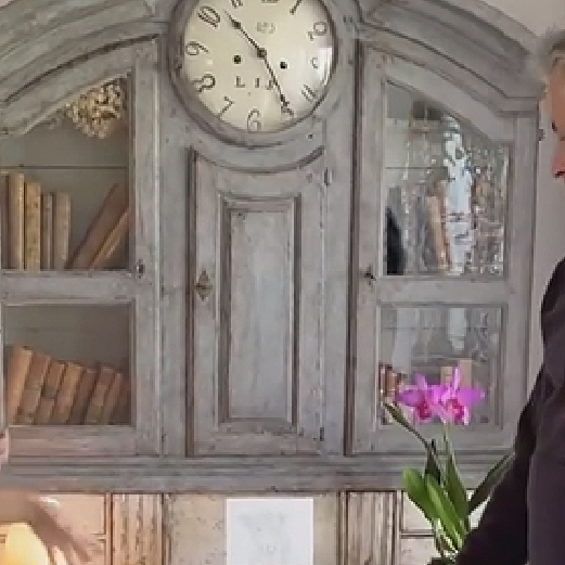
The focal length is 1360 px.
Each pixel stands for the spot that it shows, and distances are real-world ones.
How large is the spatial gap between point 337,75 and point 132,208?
41 cm

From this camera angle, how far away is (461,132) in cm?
238

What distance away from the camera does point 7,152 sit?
224 centimetres

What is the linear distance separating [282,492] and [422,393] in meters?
0.30

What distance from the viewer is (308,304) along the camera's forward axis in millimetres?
2313

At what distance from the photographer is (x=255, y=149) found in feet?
7.45

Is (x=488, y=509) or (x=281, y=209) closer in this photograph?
(x=488, y=509)

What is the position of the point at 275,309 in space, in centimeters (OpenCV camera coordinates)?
(-1, 5, 231)

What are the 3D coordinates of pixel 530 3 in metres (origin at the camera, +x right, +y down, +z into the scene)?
(0.47, -0.52, 2.61)

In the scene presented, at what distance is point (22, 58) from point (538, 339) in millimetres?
1087

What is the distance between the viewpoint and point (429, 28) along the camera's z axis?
2323 millimetres

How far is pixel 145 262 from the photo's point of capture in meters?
2.26

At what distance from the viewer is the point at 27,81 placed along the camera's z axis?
2.22 meters

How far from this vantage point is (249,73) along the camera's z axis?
89.4 inches

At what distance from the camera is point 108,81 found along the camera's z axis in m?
2.24

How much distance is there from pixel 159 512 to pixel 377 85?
825 mm

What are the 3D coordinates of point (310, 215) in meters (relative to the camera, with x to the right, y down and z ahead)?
(0.05, -0.11, 2.31)

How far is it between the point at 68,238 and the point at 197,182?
24 cm

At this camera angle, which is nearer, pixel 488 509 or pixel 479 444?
pixel 488 509

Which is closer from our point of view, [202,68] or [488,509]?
[488,509]

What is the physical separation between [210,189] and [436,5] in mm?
486
